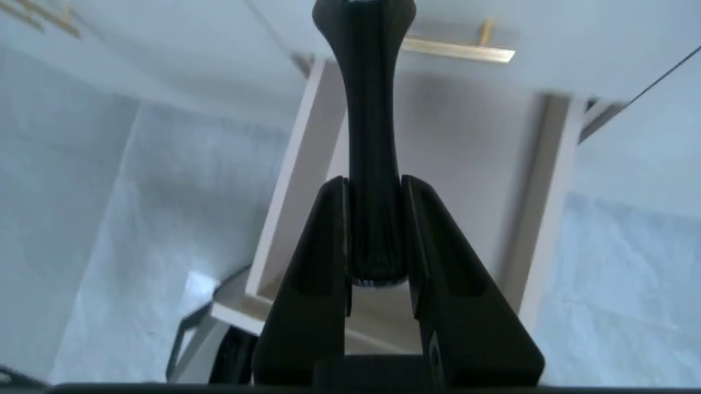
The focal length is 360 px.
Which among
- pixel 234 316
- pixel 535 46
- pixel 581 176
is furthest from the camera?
pixel 581 176

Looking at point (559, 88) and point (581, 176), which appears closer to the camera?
point (559, 88)

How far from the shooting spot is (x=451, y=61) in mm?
395

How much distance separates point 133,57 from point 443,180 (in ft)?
2.119

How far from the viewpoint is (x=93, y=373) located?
1.250 m

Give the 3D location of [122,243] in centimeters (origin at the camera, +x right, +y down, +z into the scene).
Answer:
(-77.7, 16.7, 122.9)

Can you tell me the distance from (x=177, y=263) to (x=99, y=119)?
51.2 centimetres

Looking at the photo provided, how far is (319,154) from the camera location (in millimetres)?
567

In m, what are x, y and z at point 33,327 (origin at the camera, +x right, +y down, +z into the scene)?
(-0.970, 0.411, 1.099)

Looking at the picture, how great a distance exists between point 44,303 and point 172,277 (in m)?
0.383

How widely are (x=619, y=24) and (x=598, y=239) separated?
28.26 inches

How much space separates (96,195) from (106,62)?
0.544 m

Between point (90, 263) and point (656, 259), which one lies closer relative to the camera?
point (656, 259)

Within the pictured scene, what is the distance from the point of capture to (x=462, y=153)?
0.579 meters

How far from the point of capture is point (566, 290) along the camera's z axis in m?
0.840

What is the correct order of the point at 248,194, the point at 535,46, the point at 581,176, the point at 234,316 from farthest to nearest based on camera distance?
the point at 248,194 → the point at 581,176 → the point at 234,316 → the point at 535,46

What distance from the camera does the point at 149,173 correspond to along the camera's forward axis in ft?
3.930

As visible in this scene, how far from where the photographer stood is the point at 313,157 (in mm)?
547

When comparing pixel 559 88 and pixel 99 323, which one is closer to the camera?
pixel 559 88

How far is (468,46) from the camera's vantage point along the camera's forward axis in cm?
32.8

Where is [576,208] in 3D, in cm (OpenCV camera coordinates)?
(55.8, 3.2, 85.5)

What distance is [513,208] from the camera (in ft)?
1.816

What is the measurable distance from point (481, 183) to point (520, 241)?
0.109 m
